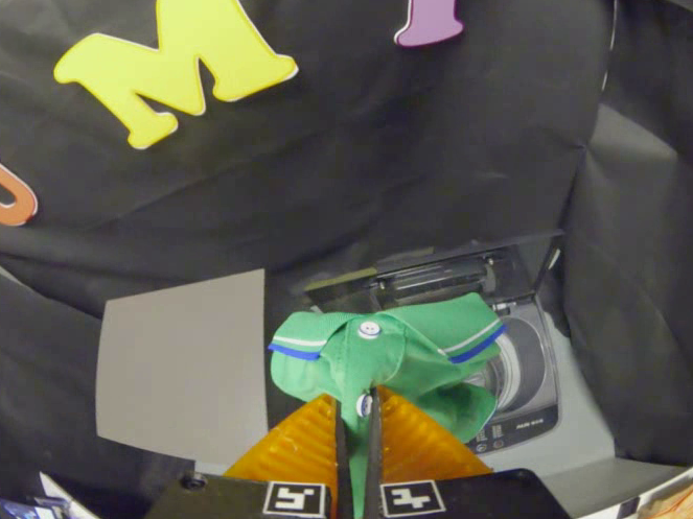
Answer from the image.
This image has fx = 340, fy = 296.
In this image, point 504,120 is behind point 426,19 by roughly 246 mm.
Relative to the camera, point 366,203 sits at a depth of 904 mm.
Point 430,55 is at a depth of 482 mm.
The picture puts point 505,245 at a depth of 415 mm.
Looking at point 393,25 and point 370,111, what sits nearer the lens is point 393,25.
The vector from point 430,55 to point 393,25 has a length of 104 mm.
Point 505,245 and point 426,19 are 442 mm apart.
